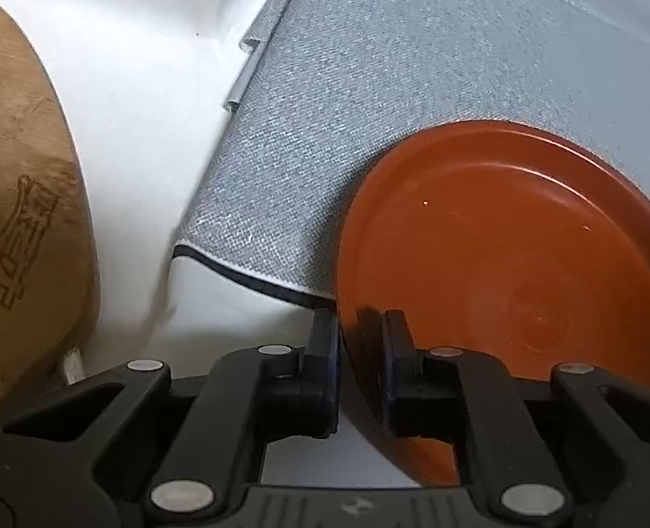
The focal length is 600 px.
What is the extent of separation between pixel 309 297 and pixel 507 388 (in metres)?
0.09

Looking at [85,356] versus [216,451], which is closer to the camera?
[216,451]

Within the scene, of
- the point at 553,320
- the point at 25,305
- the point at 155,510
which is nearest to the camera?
the point at 155,510

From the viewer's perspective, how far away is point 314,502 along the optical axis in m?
0.07

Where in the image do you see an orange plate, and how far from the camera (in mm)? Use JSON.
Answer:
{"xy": [522, 253], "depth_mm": 193}

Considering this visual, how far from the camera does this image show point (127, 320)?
0.543 feet

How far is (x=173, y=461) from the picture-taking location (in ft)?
0.23

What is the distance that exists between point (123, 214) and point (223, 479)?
5.19 inches

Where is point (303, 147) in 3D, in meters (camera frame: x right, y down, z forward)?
(-0.007, -0.039, 0.199)

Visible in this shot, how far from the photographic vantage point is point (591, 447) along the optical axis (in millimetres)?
76

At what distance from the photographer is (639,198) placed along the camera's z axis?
0.20 metres

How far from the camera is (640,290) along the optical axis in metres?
0.20

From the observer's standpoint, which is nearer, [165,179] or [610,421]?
[610,421]

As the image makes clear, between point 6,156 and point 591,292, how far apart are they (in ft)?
0.64

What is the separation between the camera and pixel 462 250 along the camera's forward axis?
0.617 ft

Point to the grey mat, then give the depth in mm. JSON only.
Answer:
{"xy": [420, 4], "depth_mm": 245}

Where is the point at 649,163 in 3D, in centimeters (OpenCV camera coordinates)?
(15.0, -4.3, 24.6)

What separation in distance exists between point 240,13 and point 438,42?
0.278ft

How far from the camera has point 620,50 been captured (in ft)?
0.92
